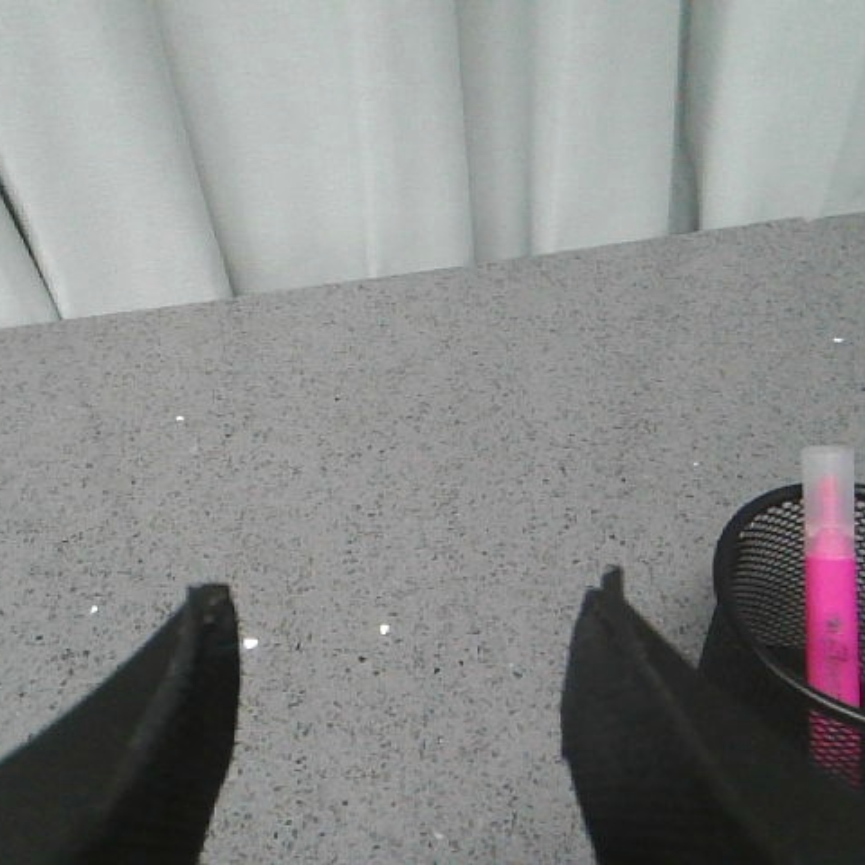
Prompt: From the tips of the fingers, how far is it to the magenta pen near (828,467)?
Response: About 21.2 centimetres.

